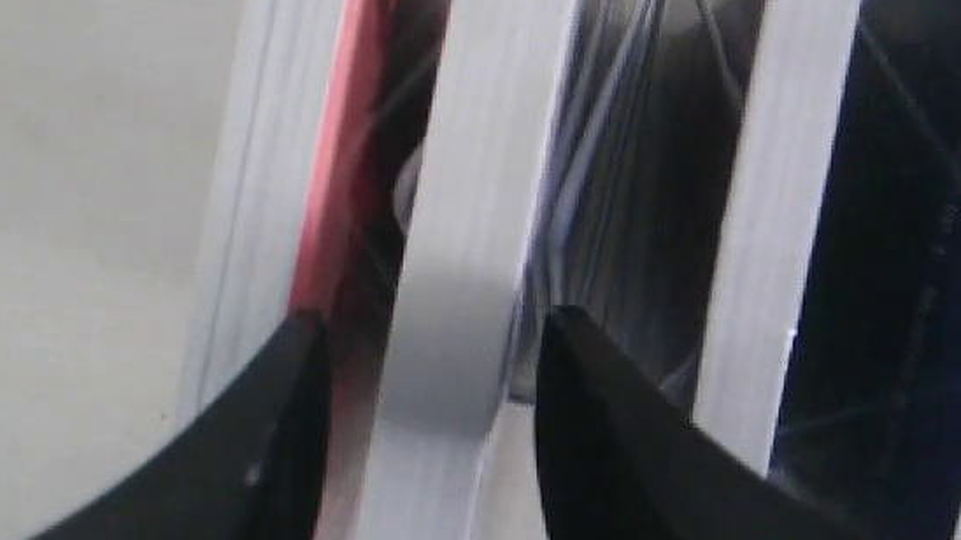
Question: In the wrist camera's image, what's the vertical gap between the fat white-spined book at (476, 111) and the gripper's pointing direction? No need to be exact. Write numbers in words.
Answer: up three centimetres

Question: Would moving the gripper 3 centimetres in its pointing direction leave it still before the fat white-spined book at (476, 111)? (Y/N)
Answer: N

